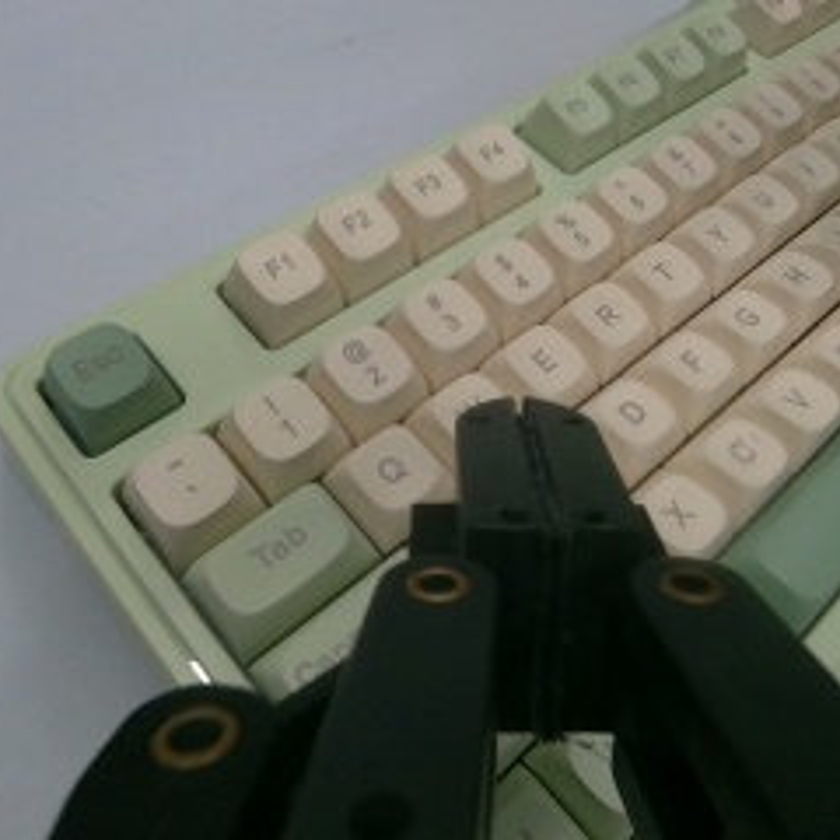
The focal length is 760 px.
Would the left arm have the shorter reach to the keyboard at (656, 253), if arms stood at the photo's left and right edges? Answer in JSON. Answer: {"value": "no"}
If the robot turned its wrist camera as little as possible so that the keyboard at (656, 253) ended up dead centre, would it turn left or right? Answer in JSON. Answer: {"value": "right"}
